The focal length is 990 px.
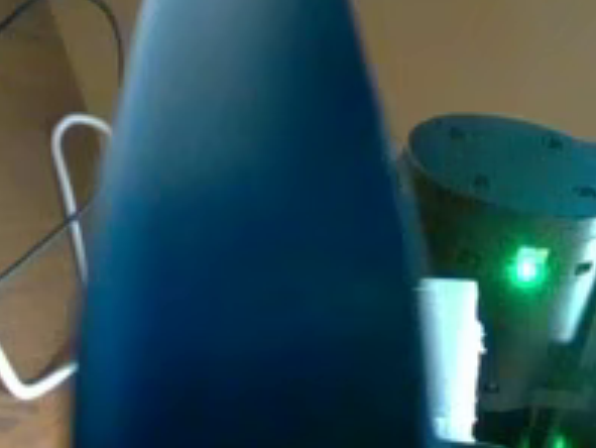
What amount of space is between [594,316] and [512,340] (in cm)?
2.5

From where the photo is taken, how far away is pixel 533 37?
978 millimetres

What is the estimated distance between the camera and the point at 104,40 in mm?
1064

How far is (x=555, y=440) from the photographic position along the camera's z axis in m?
0.269

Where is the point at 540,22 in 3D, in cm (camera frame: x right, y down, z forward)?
(23.6, -19.7, 97.7)

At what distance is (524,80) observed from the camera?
979mm

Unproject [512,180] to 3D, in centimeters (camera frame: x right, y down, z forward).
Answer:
(5.2, -1.1, 24.3)

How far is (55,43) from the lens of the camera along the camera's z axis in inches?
40.60

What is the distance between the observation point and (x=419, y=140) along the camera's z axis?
0.834 ft

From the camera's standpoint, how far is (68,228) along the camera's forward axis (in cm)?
86.9

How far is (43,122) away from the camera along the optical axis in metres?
0.912

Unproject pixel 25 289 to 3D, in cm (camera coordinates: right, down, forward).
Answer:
(-21.1, 5.0, 75.0)

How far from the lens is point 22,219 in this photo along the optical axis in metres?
0.788
